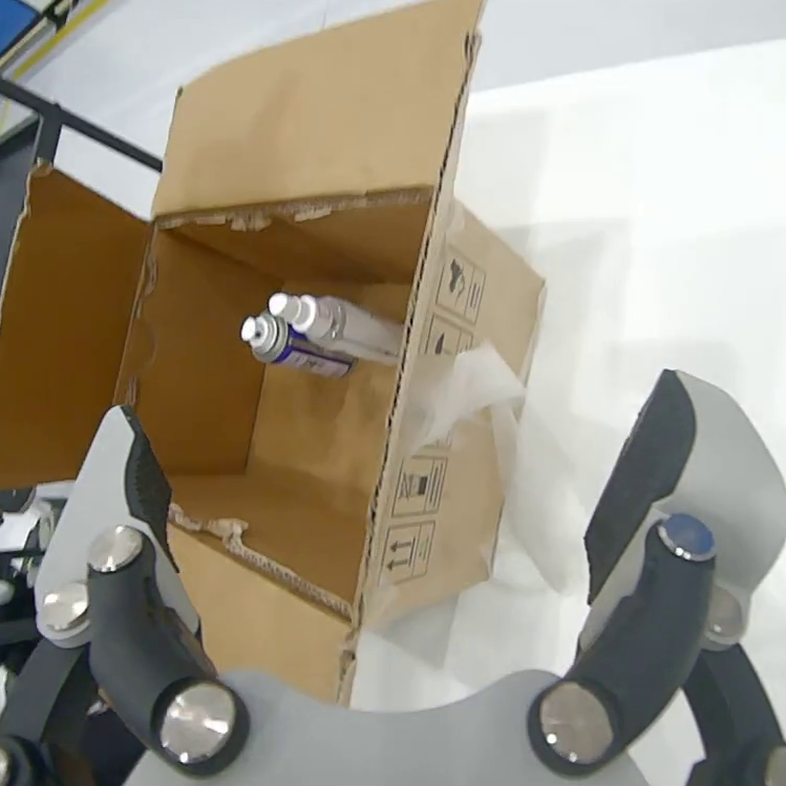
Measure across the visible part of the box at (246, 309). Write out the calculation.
Physical span ≈ 40.1 cm
Opposite edges: (10, 258), (527, 371)
Span in the image = √((527 - 10)² + (371 - 258)²) = 529 px
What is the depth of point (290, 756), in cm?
6.3
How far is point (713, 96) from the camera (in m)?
0.348
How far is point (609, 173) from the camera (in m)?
0.383
